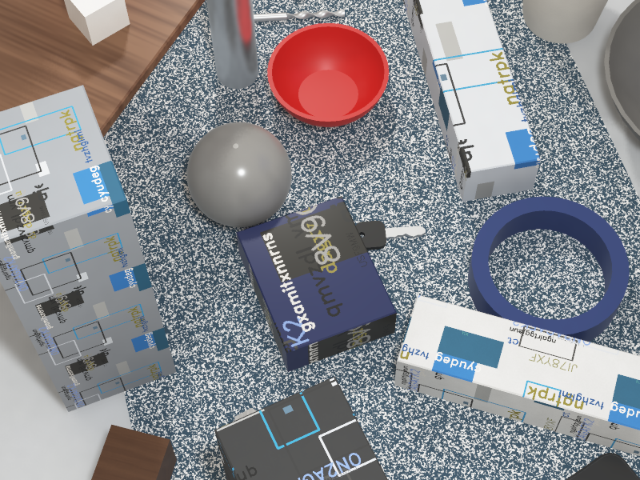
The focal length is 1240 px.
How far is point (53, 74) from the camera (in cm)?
68.5
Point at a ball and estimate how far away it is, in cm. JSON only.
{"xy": [239, 174], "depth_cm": 75.4}
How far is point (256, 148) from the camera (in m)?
0.760
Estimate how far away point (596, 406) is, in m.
0.704
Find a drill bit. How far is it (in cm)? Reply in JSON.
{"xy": [298, 15], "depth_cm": 88.6}
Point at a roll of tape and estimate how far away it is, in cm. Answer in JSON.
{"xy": [567, 224], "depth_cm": 79.1}
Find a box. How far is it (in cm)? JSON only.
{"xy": [316, 283], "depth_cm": 75.3}
